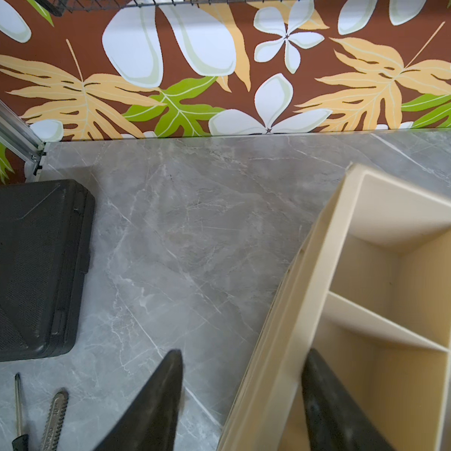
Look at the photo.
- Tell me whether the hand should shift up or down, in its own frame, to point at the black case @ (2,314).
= Down.
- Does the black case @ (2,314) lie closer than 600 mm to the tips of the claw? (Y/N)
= Y.
